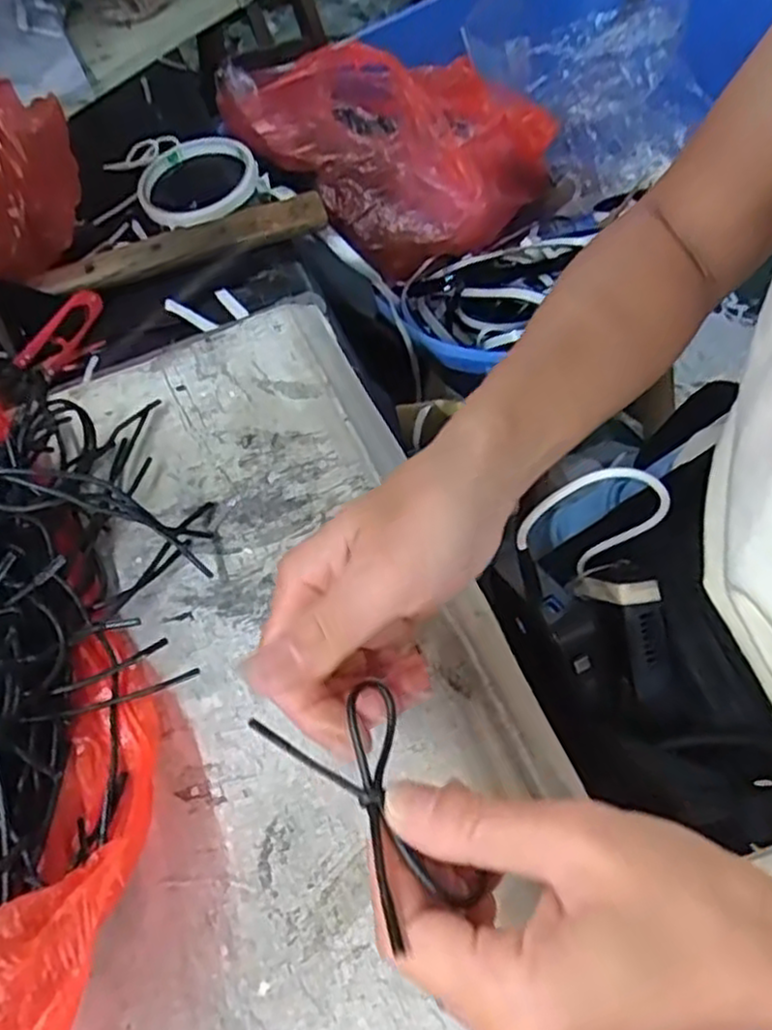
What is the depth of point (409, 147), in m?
0.641
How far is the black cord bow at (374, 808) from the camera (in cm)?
22.1
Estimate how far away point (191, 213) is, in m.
0.517
